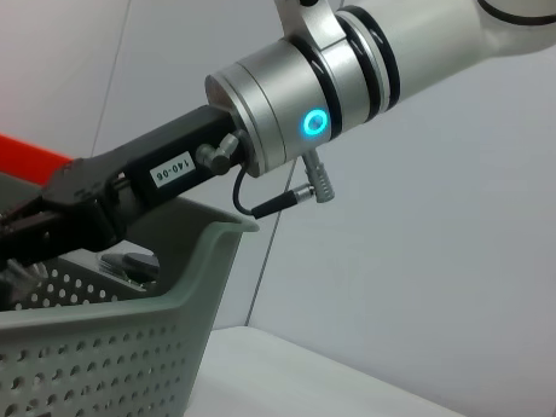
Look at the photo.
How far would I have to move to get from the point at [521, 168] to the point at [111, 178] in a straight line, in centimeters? 63.0 cm
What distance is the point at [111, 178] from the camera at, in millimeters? 378 mm
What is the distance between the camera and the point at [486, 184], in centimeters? 90.0 cm
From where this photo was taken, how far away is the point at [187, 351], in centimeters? 36.9 cm
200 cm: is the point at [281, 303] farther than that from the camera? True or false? false
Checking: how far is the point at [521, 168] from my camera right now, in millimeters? 887 mm
